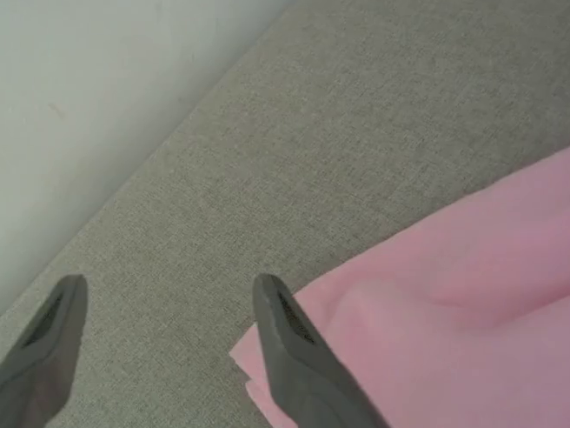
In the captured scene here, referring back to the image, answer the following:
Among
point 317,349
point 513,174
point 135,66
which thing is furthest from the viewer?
point 135,66

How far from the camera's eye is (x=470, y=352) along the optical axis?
0.19 meters

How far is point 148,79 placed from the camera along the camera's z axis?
0.32 metres

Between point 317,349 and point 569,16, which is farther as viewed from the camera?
point 569,16

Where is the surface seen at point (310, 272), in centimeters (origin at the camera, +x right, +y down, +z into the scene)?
(1.2, 2.9, 21.9)

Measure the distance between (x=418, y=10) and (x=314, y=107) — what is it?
89 millimetres

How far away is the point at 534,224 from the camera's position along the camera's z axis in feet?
0.68

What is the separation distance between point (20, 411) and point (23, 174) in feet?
0.88

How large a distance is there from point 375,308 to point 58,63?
0.777 ft

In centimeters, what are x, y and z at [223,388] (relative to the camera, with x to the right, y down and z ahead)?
(-2.9, 8.4, 20.1)

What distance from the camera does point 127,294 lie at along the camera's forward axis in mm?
231

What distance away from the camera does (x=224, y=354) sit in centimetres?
20.8

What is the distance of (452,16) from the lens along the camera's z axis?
0.28 meters

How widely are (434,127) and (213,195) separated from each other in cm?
12.2

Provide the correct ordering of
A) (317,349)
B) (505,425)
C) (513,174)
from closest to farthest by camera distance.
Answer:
(317,349) < (505,425) < (513,174)

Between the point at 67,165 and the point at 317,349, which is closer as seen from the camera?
the point at 317,349

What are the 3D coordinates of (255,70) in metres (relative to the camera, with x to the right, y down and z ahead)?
(-0.020, -0.096, 0.289)

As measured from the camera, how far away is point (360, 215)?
0.23 metres

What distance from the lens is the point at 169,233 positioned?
245 mm

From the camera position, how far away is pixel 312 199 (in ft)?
0.78

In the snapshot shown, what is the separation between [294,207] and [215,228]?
1.79 inches

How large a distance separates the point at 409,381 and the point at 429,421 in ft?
0.05
